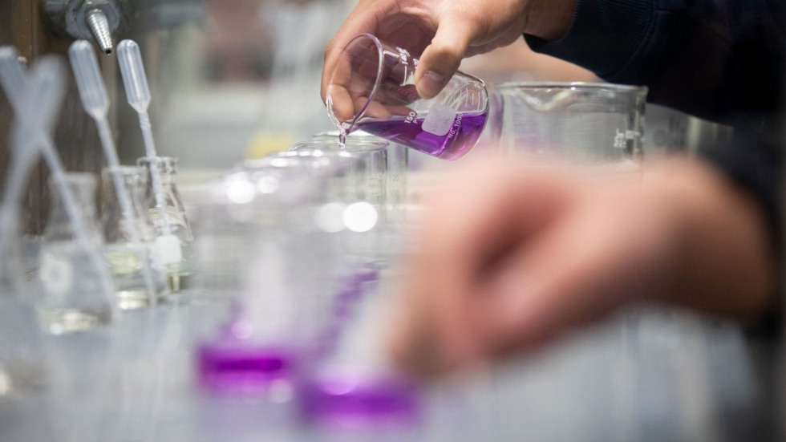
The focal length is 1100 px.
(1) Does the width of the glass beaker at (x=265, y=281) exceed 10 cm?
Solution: Nope.
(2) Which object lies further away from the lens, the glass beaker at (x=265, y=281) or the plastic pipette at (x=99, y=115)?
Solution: The plastic pipette.
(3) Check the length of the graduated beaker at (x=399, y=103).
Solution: 8.1 cm.
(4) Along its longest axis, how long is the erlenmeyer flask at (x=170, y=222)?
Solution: 7.3 cm.
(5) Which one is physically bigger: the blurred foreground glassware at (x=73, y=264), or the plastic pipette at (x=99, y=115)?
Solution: The plastic pipette.
